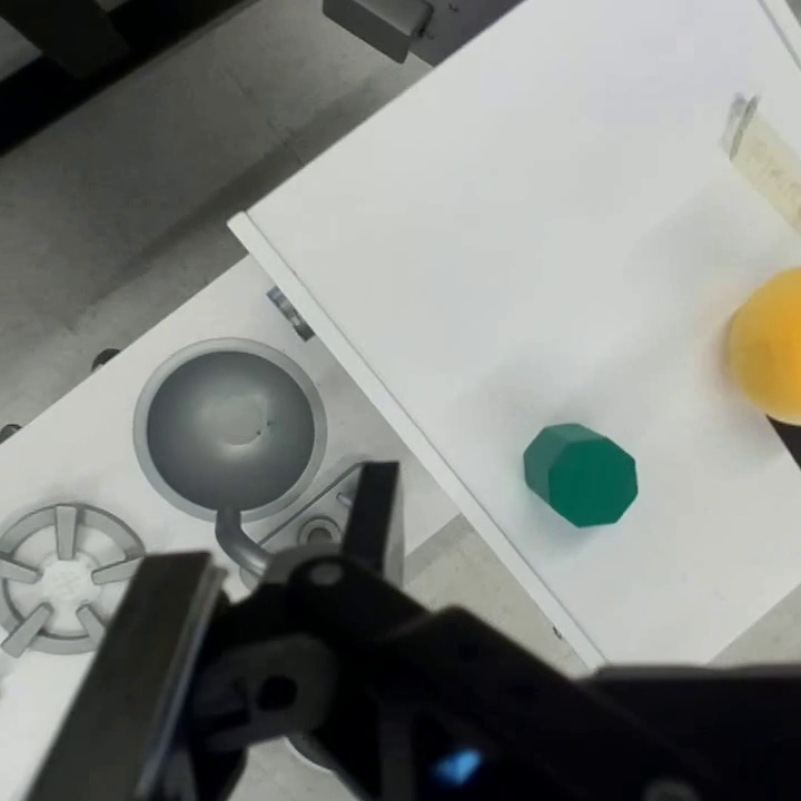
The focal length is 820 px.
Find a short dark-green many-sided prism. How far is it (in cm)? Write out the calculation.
Location: (581, 477)
Edge pixels: (535, 437), (626, 510)
Span in the image = sqrt((626 - 535)**2 + (510 - 437)**2) = 117 px
Real span ~ 5.1 cm
Depth = focal length * real span / span in the image = 820 * 5.1 / 117 = 35.7 cm
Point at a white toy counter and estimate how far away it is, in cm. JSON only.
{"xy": [104, 467], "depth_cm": 69.3}
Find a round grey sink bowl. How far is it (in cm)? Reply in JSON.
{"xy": [191, 438], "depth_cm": 71.7}
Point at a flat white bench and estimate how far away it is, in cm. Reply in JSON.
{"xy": [481, 200], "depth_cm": 35.2}
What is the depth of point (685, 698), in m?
0.09
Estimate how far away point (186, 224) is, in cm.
109.0
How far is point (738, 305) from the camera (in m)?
0.38
